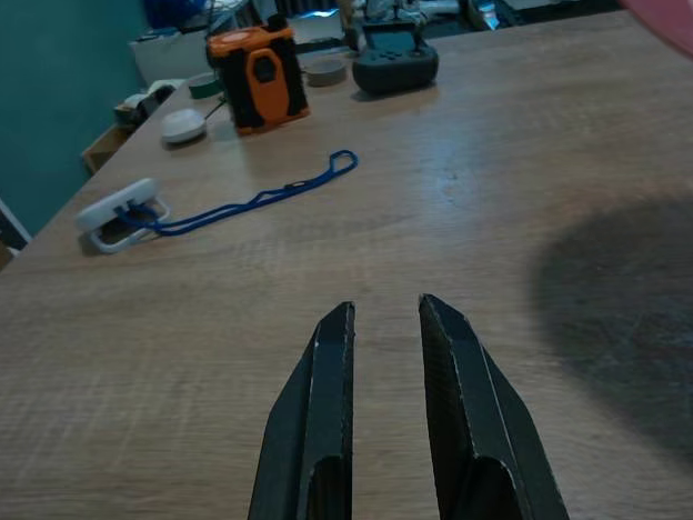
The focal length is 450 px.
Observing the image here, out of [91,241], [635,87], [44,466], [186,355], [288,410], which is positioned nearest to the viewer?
[288,410]

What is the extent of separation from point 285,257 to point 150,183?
0.136 m

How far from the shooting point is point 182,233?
352 mm

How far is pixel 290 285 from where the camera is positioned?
28.3 cm

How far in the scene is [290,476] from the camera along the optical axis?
0.210 ft

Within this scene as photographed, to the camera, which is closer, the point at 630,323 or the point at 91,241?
the point at 630,323

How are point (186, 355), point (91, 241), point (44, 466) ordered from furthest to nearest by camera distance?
point (91, 241), point (186, 355), point (44, 466)

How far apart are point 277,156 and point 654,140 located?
1.025 ft

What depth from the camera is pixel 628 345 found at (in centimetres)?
20.9

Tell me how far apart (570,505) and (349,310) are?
0.414 ft

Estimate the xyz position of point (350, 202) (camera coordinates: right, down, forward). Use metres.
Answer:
(0.003, -0.043, 0.345)

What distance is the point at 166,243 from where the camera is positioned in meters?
0.345

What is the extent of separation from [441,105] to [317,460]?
449mm

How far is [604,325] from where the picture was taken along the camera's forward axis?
0.220 metres

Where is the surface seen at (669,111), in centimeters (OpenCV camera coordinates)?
(26.8, -12.3, 37.2)

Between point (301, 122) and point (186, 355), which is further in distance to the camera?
point (301, 122)

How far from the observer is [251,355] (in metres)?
0.244

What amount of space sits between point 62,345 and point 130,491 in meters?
0.123

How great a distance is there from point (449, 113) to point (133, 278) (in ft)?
1.036

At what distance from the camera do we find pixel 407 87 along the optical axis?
0.498 metres

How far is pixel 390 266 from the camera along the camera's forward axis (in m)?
0.281

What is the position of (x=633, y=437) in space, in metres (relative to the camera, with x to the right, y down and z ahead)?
(0.112, 0.069, 0.177)

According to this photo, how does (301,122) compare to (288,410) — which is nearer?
(288,410)
